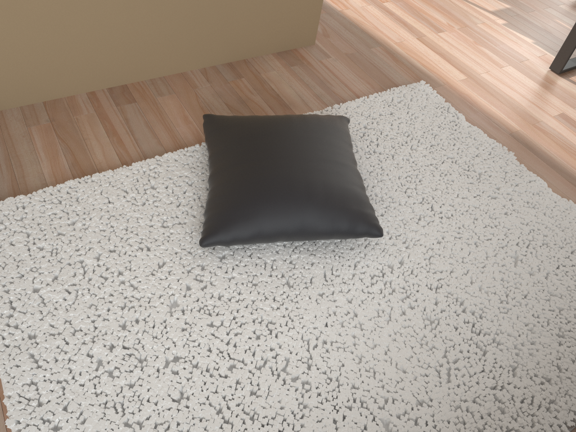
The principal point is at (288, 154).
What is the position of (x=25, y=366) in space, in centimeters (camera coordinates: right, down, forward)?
(-66, 53, 124)

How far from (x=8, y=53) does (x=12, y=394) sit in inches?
47.1

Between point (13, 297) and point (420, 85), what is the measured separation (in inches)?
74.9

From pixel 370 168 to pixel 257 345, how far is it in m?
0.85

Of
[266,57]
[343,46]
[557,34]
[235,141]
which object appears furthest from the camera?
[557,34]

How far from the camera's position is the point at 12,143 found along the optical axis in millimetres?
1831

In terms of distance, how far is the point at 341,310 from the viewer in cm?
148

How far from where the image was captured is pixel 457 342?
145cm

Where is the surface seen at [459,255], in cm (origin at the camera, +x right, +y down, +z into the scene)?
(59, 34, 169)

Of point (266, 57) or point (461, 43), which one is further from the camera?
point (461, 43)

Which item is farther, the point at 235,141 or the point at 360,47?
the point at 360,47

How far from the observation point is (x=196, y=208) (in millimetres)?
1675

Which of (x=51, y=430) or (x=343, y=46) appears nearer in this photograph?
(x=51, y=430)

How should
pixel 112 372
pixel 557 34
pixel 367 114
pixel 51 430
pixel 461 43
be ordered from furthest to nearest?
pixel 557 34
pixel 461 43
pixel 367 114
pixel 112 372
pixel 51 430

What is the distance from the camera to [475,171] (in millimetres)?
2016

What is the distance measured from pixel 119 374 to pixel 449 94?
1925 millimetres

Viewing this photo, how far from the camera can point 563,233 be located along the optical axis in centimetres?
182

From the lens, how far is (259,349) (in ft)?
4.43

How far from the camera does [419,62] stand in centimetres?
265

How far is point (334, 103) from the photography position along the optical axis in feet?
7.48

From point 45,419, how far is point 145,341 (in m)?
0.28

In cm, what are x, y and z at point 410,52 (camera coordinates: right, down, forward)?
(67, -56, 272)

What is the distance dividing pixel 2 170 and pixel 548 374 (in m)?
1.86
